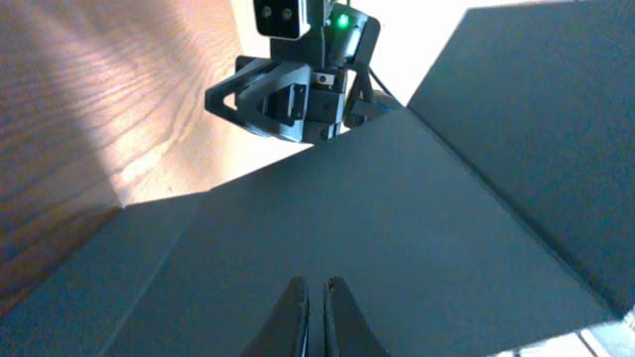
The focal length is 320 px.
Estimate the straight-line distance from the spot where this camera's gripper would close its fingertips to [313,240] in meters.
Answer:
0.059

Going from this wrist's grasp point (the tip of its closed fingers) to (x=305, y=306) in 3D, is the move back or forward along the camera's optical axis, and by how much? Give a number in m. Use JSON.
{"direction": "back", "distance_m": 0.021}

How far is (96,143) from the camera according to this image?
0.269 metres

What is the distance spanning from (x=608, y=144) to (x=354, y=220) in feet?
0.313

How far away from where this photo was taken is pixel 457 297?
9.9 cm

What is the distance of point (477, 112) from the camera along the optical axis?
15.3 cm

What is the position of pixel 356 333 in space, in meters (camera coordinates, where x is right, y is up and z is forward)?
(0.007, -0.029, 0.061)

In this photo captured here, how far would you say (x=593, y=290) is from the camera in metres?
0.085

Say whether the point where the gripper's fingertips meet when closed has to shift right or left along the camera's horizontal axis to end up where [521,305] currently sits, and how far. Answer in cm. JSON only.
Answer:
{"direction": "right", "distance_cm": 5.7}

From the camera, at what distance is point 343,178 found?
191mm

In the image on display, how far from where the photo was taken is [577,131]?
0.104 meters

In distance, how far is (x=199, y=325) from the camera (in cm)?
13.6

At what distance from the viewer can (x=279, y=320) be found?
0.066 meters

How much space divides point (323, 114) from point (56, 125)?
8.04 inches

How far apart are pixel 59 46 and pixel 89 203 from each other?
12.4 cm

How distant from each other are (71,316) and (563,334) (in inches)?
8.37

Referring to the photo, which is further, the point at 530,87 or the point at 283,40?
the point at 283,40

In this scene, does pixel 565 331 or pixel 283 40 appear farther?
pixel 283 40

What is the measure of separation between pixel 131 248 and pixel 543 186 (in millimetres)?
240

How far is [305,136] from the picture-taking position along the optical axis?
0.954 ft

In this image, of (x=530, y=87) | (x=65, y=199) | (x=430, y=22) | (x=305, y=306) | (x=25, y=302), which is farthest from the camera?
(x=430, y=22)

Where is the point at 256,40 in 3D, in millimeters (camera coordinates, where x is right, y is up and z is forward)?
(-163, 357, 825)

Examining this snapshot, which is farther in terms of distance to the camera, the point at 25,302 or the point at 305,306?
the point at 25,302

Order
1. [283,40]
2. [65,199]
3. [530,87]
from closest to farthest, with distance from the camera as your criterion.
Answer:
[530,87], [65,199], [283,40]

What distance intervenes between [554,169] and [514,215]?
21 millimetres

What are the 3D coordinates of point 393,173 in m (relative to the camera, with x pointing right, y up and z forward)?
(0.039, 0.003, 0.174)

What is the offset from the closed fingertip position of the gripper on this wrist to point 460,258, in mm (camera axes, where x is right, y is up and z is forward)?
(50, 6, 16)
